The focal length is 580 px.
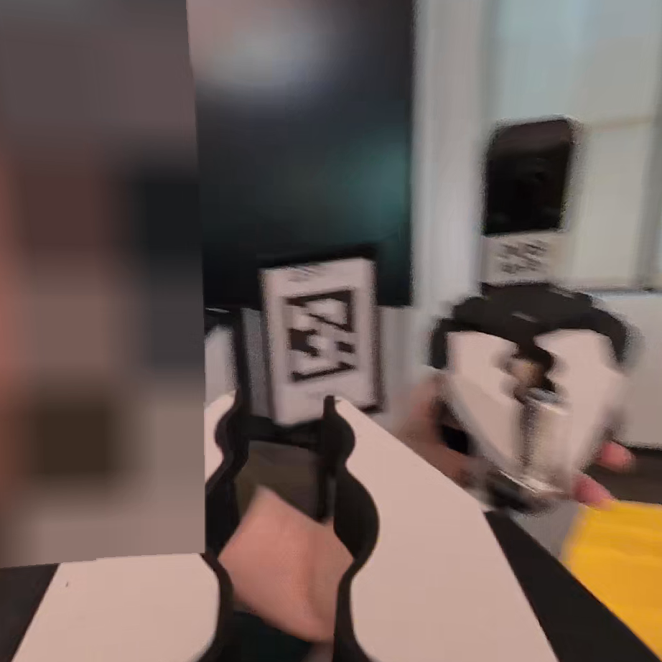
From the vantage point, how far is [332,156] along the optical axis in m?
1.62

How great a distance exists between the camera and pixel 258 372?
1936mm

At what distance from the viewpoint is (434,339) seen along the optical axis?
29.3 centimetres

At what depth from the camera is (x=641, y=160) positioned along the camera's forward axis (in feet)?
8.97

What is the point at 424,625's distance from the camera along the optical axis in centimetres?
6.9

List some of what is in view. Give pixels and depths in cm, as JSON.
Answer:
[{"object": "bolt", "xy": [530, 462], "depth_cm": 19.6}]

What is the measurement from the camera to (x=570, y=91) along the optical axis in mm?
2816

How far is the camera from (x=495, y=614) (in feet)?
0.23
